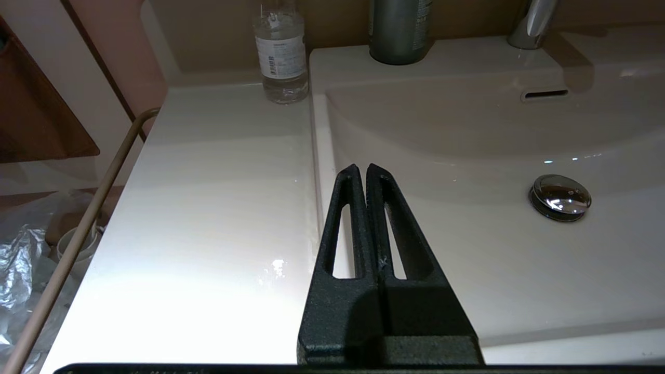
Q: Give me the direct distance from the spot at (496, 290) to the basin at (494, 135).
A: 21.8 cm
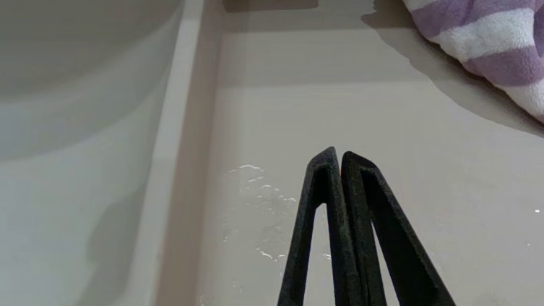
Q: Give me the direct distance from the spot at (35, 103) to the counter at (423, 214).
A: 35.6 cm
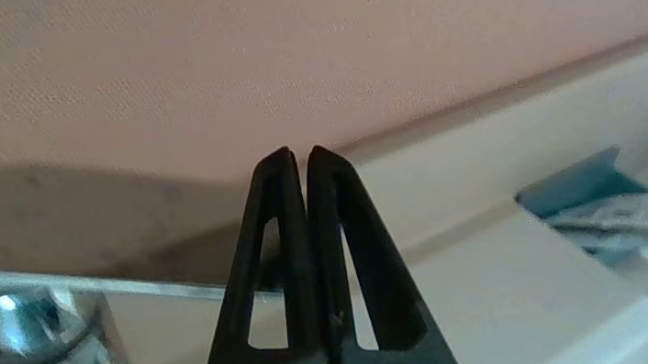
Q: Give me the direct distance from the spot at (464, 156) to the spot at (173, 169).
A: 17.7 cm
